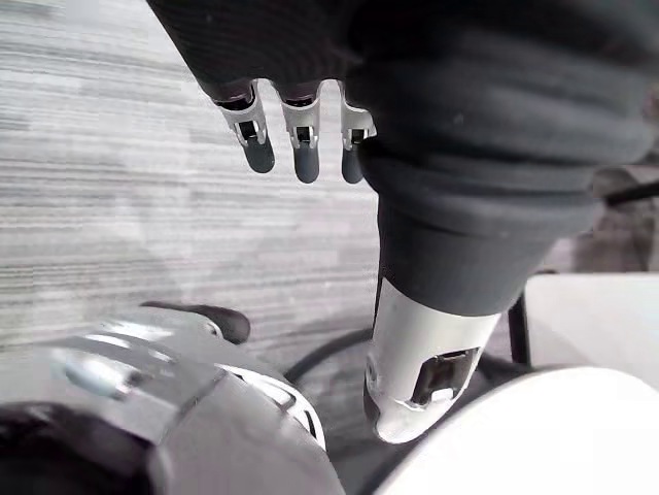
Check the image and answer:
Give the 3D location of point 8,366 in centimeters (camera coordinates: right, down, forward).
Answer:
(-13.8, 4.6, 12.8)

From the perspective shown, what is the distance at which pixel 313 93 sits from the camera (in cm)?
14.4

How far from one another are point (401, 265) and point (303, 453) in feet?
0.314

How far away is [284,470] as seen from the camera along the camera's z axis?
0.350 feet

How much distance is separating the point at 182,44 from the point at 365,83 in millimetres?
55

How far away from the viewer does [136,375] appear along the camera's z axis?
0.128 m

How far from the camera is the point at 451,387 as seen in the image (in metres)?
0.081

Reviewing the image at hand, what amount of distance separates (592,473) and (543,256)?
20.4 cm

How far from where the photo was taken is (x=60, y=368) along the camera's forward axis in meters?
0.123

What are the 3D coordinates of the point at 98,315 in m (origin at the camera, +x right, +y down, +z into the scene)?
(-0.340, 0.082, 0.441)

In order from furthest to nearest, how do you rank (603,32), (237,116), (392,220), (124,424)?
(237,116), (124,424), (392,220), (603,32)

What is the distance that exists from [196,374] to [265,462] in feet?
0.189

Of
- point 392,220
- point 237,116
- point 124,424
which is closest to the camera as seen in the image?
point 392,220

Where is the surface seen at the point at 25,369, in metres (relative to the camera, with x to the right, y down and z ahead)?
(-0.125, 0.045, 0.123)

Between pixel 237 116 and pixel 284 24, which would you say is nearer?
pixel 284 24

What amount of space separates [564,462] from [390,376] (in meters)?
0.170

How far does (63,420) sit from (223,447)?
0.052m

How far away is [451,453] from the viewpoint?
151mm

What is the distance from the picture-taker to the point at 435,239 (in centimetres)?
6.2

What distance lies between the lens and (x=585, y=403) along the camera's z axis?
0.185 metres

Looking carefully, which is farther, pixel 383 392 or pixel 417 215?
pixel 383 392

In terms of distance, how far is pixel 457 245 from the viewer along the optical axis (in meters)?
0.062
